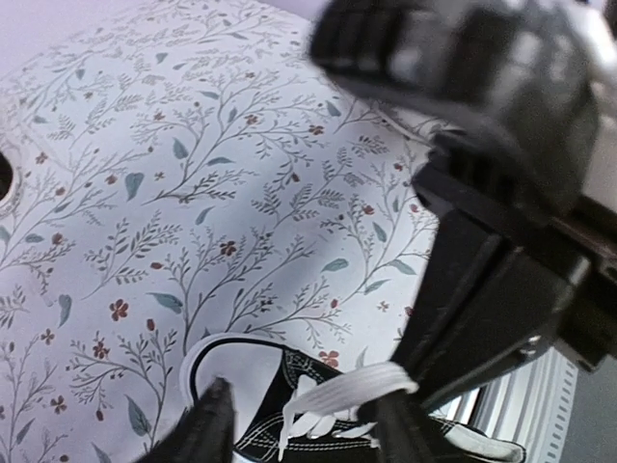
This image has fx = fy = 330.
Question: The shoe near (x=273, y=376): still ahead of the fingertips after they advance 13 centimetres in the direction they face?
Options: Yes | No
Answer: No

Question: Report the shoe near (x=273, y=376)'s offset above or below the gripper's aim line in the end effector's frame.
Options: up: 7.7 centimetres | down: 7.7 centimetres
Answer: down: 7.7 centimetres

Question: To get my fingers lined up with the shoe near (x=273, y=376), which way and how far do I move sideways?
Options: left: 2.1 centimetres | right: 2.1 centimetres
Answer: left: 2.1 centimetres

